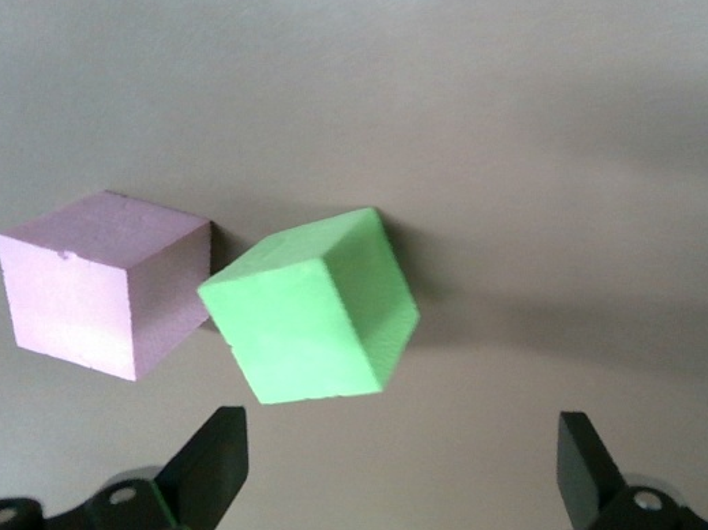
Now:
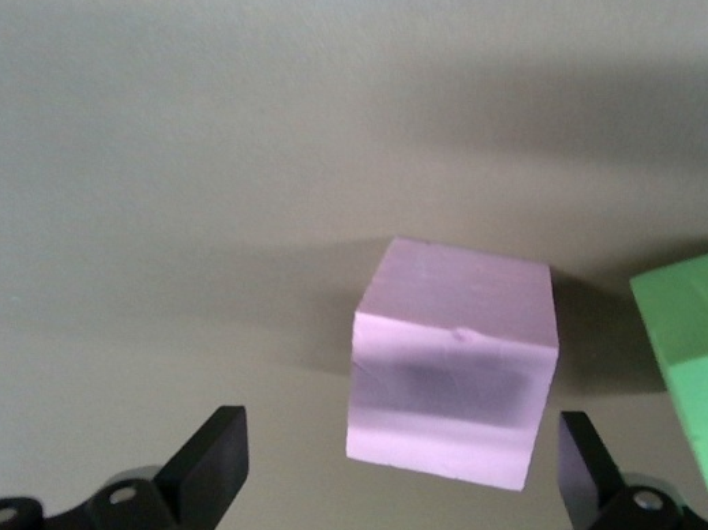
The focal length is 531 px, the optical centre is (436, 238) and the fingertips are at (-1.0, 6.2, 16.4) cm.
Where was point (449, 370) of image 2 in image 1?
[63, 282]
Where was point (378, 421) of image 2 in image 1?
[31, 320]
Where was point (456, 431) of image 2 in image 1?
[80, 330]
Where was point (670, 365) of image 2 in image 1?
[198, 288]
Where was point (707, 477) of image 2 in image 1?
[247, 379]
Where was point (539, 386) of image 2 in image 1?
[121, 298]
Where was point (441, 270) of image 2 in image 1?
[108, 215]
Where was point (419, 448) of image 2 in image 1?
[61, 343]
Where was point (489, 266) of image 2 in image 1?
[153, 216]
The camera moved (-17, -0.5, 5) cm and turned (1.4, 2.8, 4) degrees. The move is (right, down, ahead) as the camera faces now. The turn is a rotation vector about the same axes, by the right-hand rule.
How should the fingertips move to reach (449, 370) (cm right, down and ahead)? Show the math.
In image 1: (63, 282)
Lens distortion: small
With the camera's turn undone = (63, 282) rotated by (-1.4, -2.8, -4) degrees = (26, 325)
Shift in x = 26 − 449 = -423 px
Pixels from centre = 26 − 436 = -410 px
Depth = (focal length × move right − pixels from centre × move ahead) / shift = (531 × (-17) − (-410) × 5) / (-423) = (-9027 − (-2050)) / (-423) = -6977 / (-423) = 16.5 cm
Right of the camera = (x − centre x) × depth / focal length = (449 − 436) × 16.5 / 531 = 0.4 cm
Down from the camera = (y − centre y) × depth / focal length = (370 − 238) × 16.5 / 531 = 4.1 cm
Offset = (right, down, depth) − fingertips = (0.4, 4.1, 16.5) − (-1.0, 6.2, 16.4) = (1.4, -2.1, 0.1) cm
Is that point where the fingertips would close? no
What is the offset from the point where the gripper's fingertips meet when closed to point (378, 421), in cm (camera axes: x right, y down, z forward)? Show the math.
In image 1: (31, 320)
Lens distortion: small
With the camera's turn undone = (31, 320) rotated by (-1.4, -2.8, -4) degrees = (-6, 367)
Shift in x = -6 − 378 = -384 px
Pixels from centre = -6 − 436 = -442 px
Depth = (focal length × move right − pixels from centre × move ahead) / shift = (531 × (-17) − (-442) × 5) / (-384) = (-9027 − (-2210)) / (-384) = -6817 / (-384) = 17.8 cm
Right of the camera = (x − centre x) × depth / focal length = (378 − 436) × 17.8 / 531 = -1.9 cm
Down from the camera = (y − centre y) × depth / focal length = (421 − 238) × 17.8 / 531 = 6.1 cm
Offset = (right, down, depth) − fingertips = (-1.9, 6.1, 17.8) − (-1.0, 6.2, 16.4) = (-0.9, -0.1, 1.4) cm
Is that point where the fingertips would close? maybe
